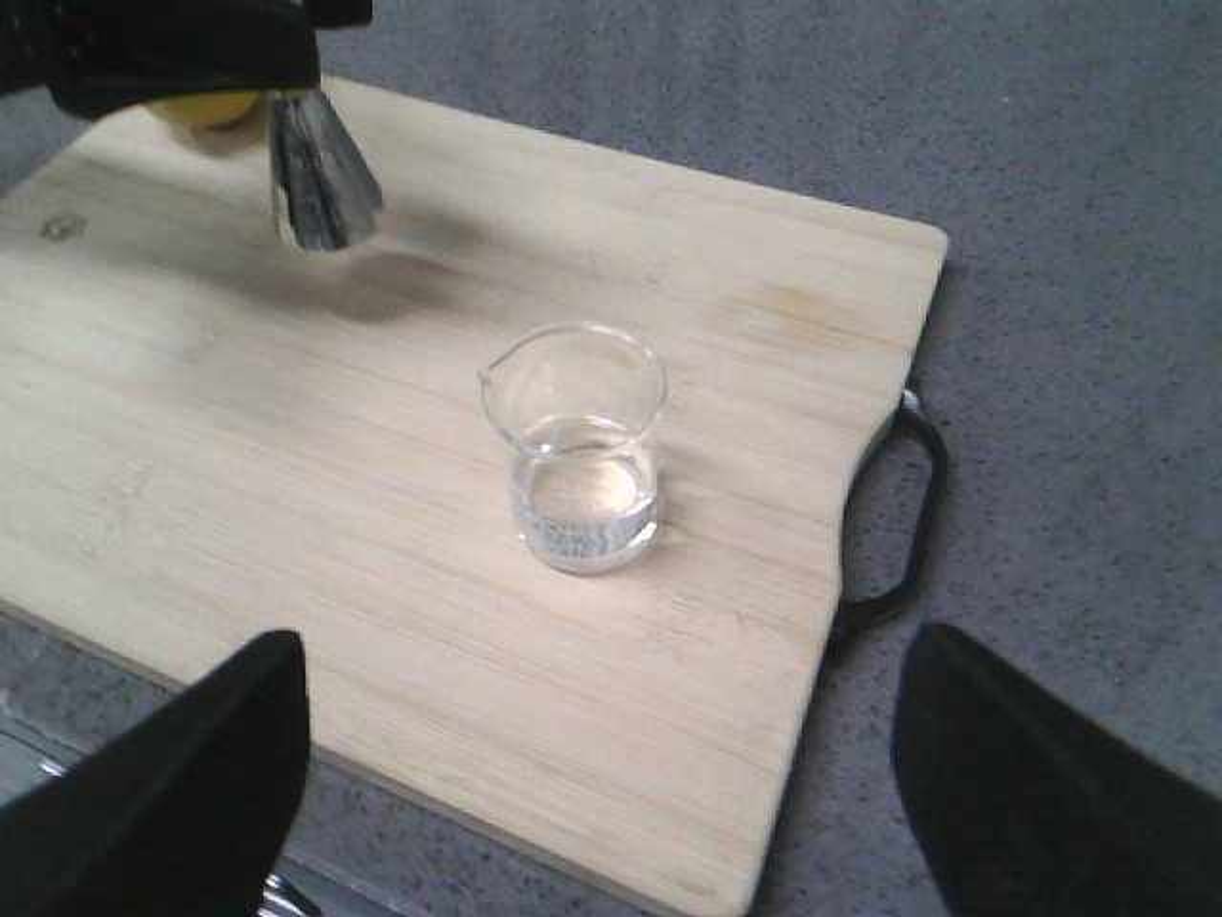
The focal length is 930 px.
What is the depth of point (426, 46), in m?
0.511
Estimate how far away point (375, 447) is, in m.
0.316
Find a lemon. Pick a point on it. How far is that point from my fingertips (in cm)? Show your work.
Where the fingertips would meet: pixel (623, 691), depth: about 11.7 cm
Lemon: pixel (210, 115), depth: about 41.2 cm
Forward = object depth - fingertip depth = 41.2 - 11.7 = 29.5 cm
Right of the fingertips: about -17.9 cm
Down from the fingertips: about -17.3 cm
Total distance = sqrt(forward^2 + right^2 + down^2) = sqrt(29.5^2 + (-17.9)^2 + (-17.3)^2) = 38.6 cm
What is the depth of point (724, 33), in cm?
51.4
